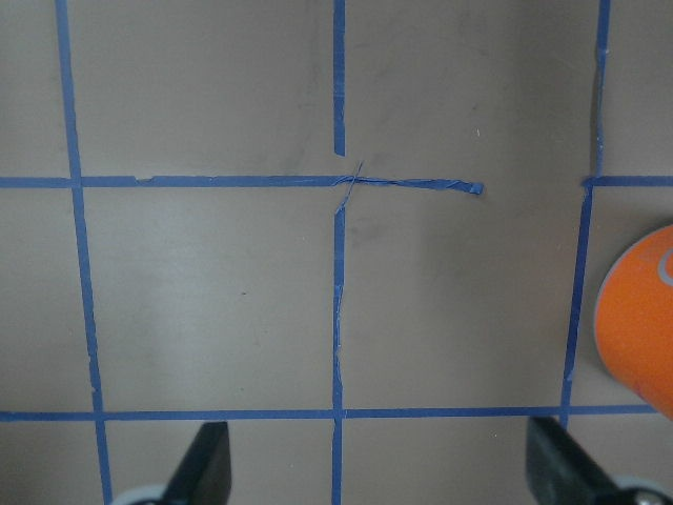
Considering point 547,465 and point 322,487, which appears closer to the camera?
point 547,465

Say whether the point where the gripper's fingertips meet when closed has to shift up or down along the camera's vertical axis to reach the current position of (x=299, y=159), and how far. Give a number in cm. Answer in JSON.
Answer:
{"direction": "up", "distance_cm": 14.5}

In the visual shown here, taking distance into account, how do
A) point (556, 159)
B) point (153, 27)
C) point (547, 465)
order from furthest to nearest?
point (556, 159) > point (153, 27) > point (547, 465)

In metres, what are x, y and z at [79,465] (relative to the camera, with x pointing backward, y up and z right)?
(-0.505, -0.220, -0.268)

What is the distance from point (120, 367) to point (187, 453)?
1.332 ft

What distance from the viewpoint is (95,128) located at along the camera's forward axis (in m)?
0.441

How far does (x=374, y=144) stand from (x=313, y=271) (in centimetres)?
13.3

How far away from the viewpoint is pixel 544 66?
0.440m

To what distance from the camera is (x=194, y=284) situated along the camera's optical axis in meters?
0.471

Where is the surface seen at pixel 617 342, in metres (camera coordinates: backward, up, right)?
(-0.443, -0.080, 0.254)

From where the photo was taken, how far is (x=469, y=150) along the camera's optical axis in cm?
45.3

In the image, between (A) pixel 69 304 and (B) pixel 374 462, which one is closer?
(A) pixel 69 304

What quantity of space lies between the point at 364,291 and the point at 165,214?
0.202 metres

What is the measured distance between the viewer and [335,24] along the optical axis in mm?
429

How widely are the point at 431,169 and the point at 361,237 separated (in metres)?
0.091

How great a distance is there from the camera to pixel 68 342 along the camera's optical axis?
47.9 centimetres

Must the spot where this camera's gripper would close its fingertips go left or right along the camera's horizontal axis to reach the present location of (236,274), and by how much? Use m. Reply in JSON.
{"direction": "left", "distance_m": 0.110}

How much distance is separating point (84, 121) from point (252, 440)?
1.143 ft

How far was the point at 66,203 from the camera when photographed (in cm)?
45.3

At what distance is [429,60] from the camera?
43.7 cm

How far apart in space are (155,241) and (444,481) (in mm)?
387

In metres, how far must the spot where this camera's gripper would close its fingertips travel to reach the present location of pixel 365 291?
0.317

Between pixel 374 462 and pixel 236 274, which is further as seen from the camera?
pixel 374 462

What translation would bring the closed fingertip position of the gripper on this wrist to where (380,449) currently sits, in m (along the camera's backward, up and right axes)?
(-0.349, -0.147, 0.032)

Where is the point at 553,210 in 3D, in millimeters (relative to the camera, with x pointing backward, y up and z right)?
(-466, 41, 206)

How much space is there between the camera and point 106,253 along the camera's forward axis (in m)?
0.463

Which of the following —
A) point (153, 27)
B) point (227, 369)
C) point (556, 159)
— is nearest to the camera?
point (153, 27)
